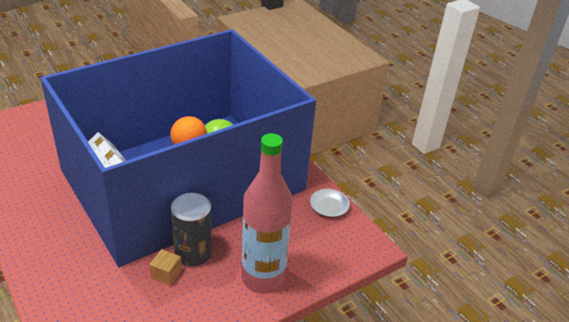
[request] need distance the bottle at pixel (266, 222) to the spot at pixel (107, 131)
Answer in centimetres.
[reply] 49 cm
[request] How far is the bowl at pixel (329, 202) beyond the cube at pixel (166, 267) as seen from the camera, in centimetres?
[reply] 19 cm
[request] how far apart the can at pixel (192, 229) and the bowl at pixel (329, 202)
Answer in centimetres.
[reply] 32 cm
